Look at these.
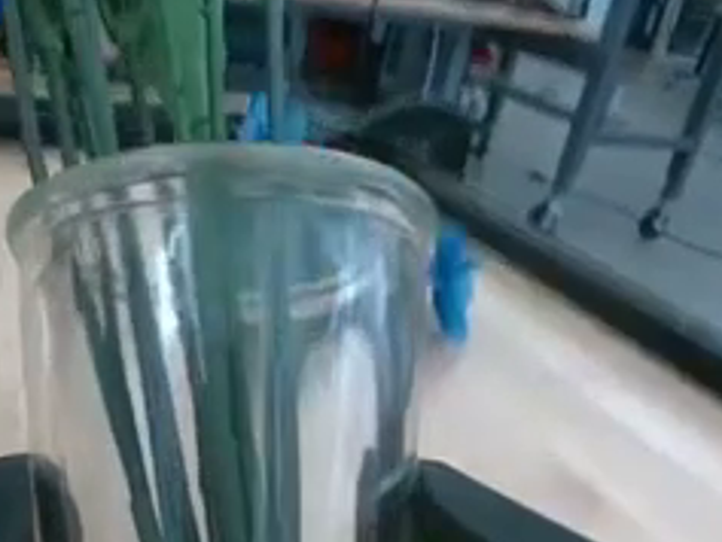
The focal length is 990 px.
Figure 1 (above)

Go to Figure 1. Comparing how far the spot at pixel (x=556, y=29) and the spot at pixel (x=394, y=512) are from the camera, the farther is the spot at pixel (x=556, y=29).
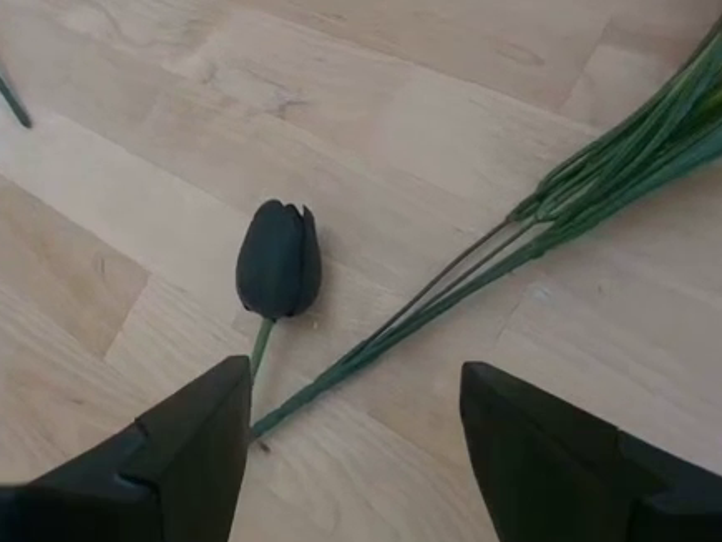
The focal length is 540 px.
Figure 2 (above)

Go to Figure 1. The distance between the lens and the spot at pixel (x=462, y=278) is 47 cm.
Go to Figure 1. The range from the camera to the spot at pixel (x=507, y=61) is 395 cm.
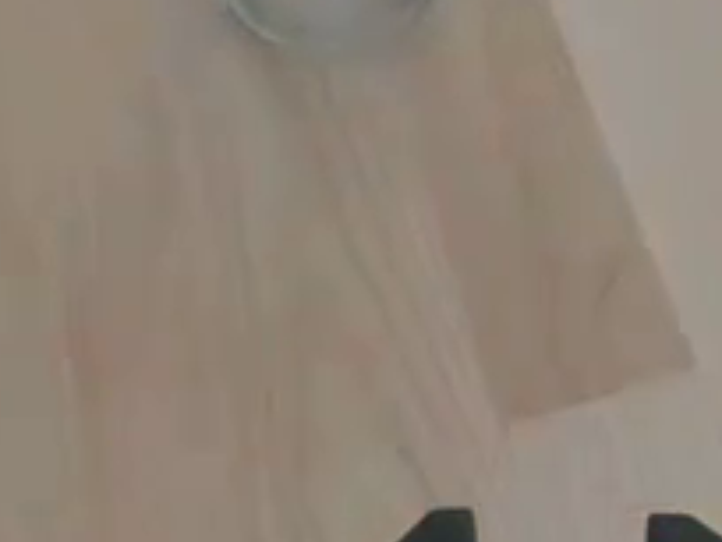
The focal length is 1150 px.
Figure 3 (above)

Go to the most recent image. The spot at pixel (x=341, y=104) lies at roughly 31 cm from the camera.
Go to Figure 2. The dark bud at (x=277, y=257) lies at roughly 20 cm from the camera.
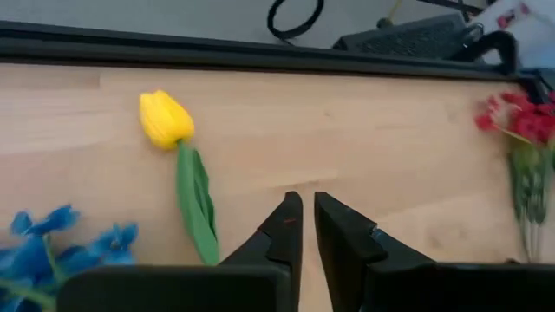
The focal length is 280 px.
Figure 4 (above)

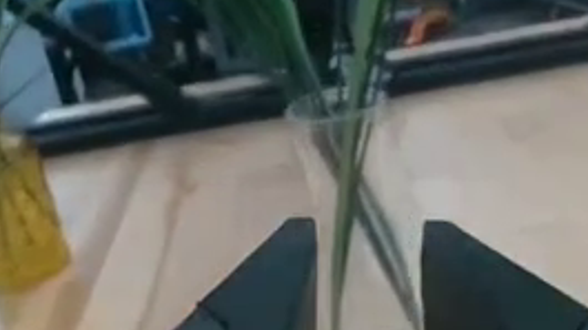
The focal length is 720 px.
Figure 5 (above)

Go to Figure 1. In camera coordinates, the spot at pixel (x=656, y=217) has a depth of 384 cm.
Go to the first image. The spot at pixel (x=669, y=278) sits 340 cm from the camera.
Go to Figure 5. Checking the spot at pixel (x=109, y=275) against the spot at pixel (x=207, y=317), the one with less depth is the spot at pixel (x=207, y=317).
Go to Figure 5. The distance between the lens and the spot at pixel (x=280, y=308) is 8 cm.
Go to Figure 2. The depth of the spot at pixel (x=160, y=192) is 26 cm.
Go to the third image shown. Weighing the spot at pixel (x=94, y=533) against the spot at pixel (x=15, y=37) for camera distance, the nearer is the spot at pixel (x=94, y=533).
